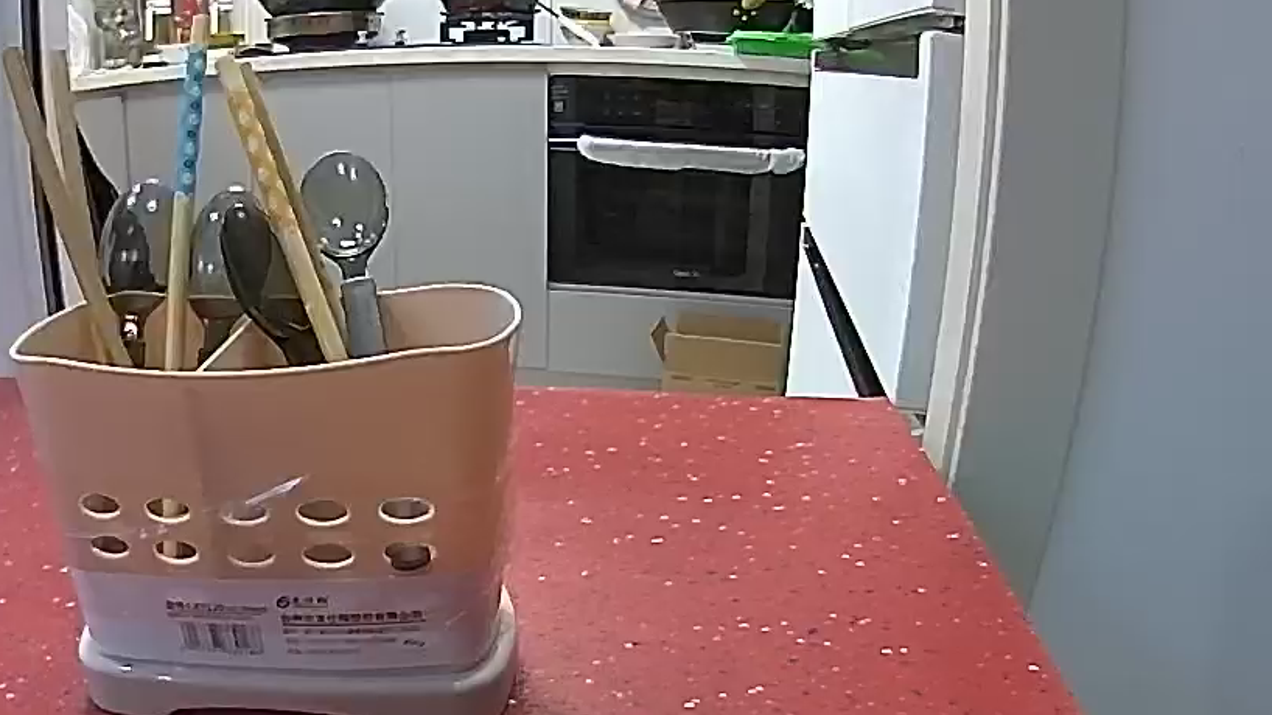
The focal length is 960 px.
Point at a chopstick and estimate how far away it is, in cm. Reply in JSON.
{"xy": [62, 196], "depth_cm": 30.3}
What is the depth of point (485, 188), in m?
1.976
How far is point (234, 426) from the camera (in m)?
0.262
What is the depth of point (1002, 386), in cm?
46.7
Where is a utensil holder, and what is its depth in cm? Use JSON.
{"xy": [279, 540], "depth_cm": 28.2}
